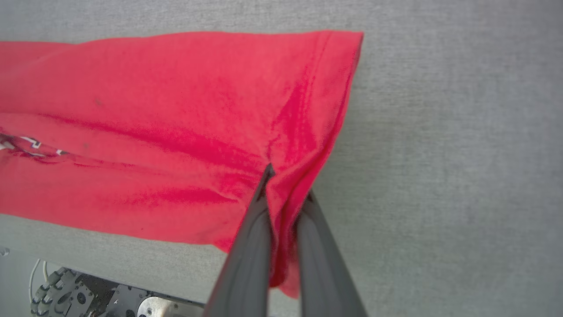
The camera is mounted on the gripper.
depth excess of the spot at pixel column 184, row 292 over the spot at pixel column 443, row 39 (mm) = 47
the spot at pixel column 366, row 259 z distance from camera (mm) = 135
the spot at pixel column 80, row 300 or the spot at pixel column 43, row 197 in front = spot at pixel column 43, row 197
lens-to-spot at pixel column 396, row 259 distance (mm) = 132
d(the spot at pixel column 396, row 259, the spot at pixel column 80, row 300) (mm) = 618
